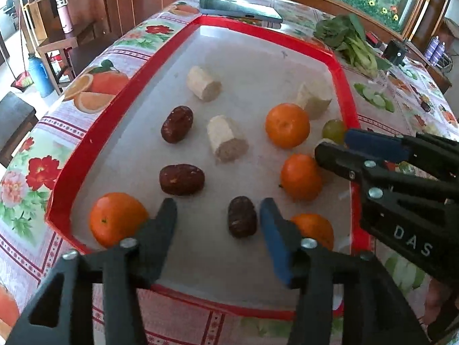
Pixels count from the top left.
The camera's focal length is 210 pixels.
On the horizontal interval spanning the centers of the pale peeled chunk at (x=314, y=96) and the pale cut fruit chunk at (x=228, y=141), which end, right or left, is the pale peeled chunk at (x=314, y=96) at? right
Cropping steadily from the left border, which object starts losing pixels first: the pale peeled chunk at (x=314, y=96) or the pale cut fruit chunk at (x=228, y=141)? the pale cut fruit chunk
